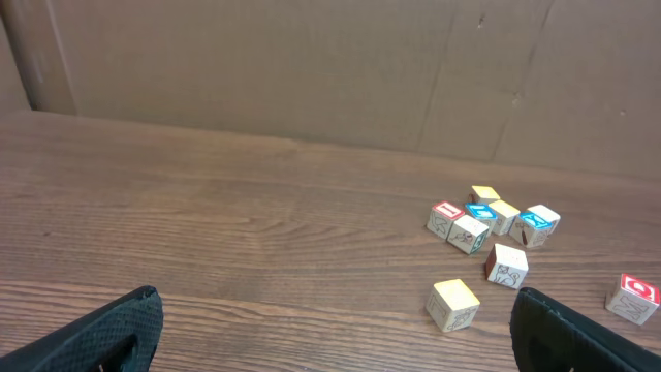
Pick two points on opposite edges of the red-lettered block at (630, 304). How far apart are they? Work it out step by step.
Actual size ~ 4.0 cm
Edges: (624, 317), (642, 281)
Apparent size = sqrt((642 - 624)**2 + (317 - 281)**2) = 40 px
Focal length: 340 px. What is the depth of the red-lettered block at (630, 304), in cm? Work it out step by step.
Depth = focal length * actual size / apparent size = 340 * 4.0 / 40 = 34.0 cm
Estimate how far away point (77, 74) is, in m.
0.57
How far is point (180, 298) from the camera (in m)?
0.29
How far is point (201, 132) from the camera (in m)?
0.60
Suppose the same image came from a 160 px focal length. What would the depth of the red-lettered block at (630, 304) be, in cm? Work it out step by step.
Depth = focal length * actual size / apparent size = 160 * 4.0 / 40 = 16.0 cm
